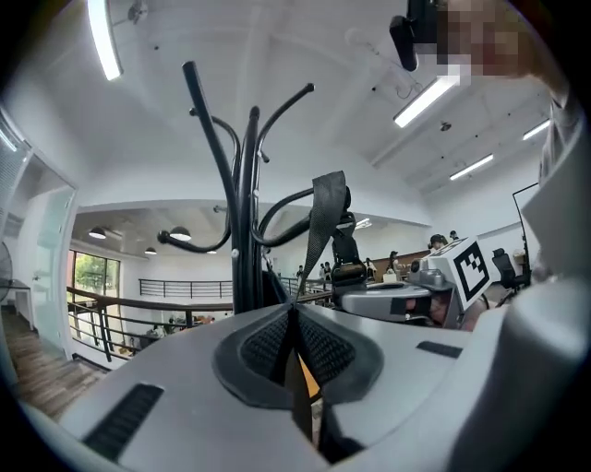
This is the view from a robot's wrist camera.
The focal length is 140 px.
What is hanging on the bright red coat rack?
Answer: The rack is black; a dark strap hangs there.
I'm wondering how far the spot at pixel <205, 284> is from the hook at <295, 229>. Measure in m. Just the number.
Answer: 7.13
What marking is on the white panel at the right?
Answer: A black-and-white square fiducial marker
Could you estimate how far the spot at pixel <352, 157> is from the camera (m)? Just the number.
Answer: 2.42
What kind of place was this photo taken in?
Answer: It was taken indoors, on an upper level of an office-like space with white walls and ceiling.
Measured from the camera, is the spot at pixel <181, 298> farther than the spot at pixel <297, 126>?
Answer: yes
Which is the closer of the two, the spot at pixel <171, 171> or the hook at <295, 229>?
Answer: hook at <295, 229>
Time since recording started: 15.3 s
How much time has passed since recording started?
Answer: 15.3 s
